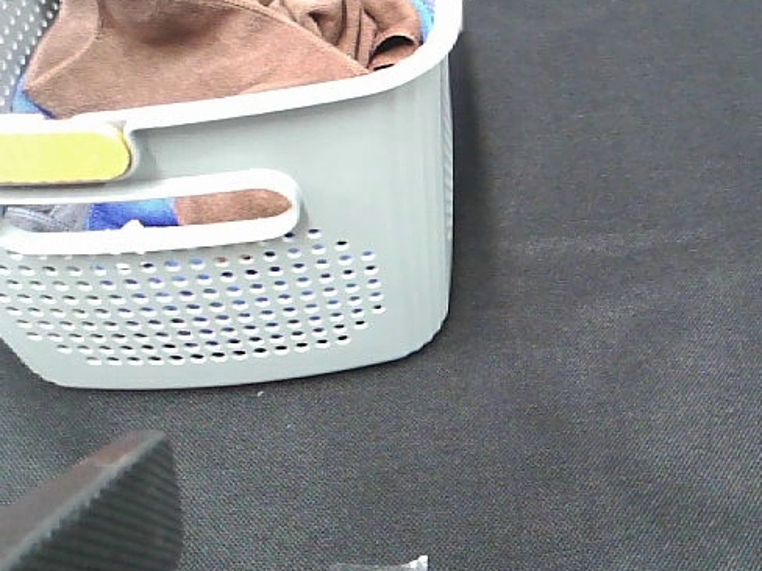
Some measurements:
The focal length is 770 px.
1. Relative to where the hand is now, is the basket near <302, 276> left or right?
left
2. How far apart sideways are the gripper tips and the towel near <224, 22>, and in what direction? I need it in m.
0.148 m left
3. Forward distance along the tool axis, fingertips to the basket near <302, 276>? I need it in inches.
8.7 in
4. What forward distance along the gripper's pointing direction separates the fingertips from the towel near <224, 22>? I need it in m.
0.383 m
